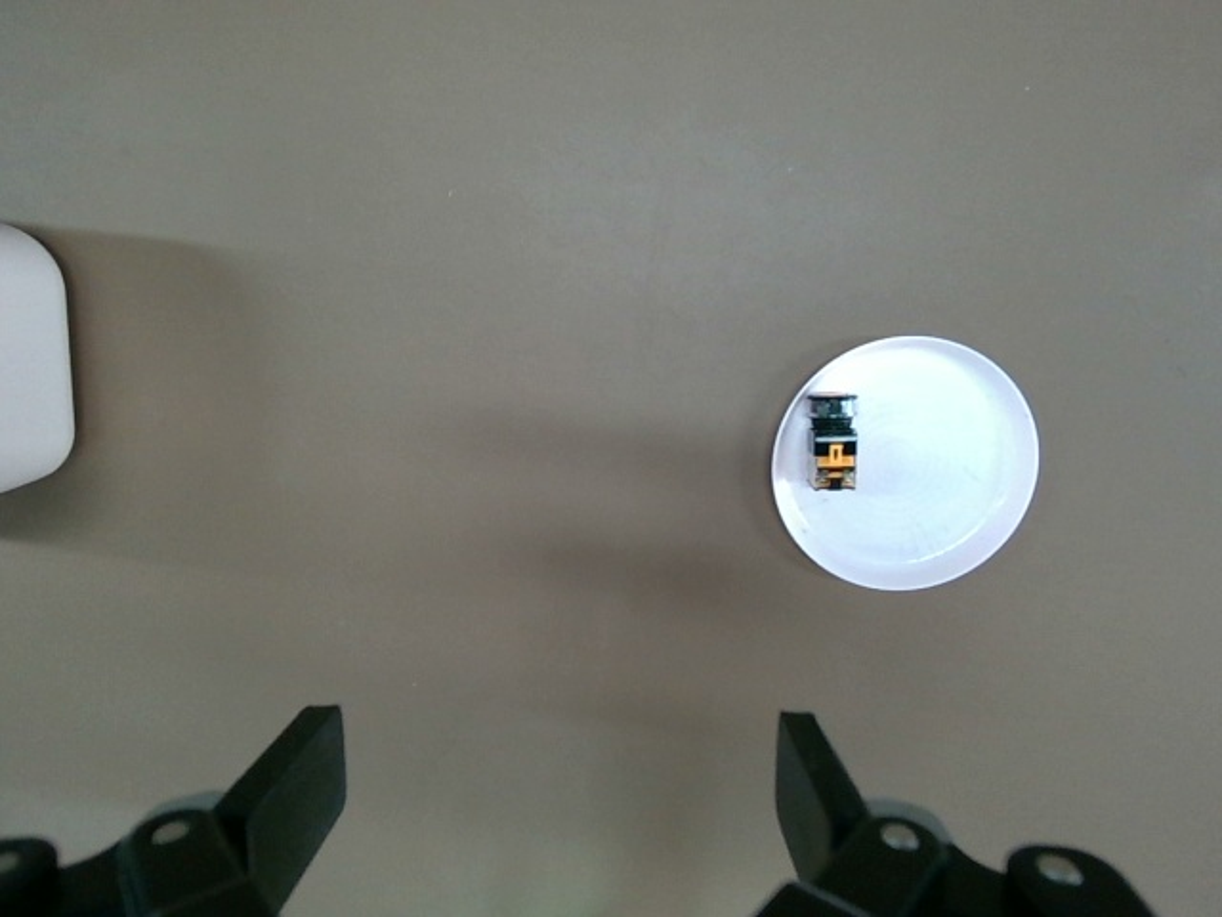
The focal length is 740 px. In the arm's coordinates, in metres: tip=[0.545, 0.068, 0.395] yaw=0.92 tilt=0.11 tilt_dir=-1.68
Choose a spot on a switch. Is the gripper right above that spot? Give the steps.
Switch: at (831, 442)
Where the gripper would land: (647, 448)
Gap right in the picture ≈ 0.128 m
Gap up in the picture ≈ 0.012 m
Picture right, in the arm's axes = (cos(yaw), sin(yaw)) = (cos(0.92), sin(0.92)) = (0.606, 0.796)
Picture up, in the arm's axes = (-sin(yaw), cos(yaw)) = (-0.796, 0.606)
Move = gap right × picture right + gap up × picture up = 0.128 × (0.606, 0.796) + 0.012 × (-0.796, 0.606) = (0.068, 0.109) m
Goal = tip + move = (0.545, 0.068) + (0.068, 0.109) = (0.613, 0.177) m
Distance to move = √(0.068² + 0.109²) = 0.128 m
Lined up (within 0.02 m)? 0.128 ≥ 0.02, so no
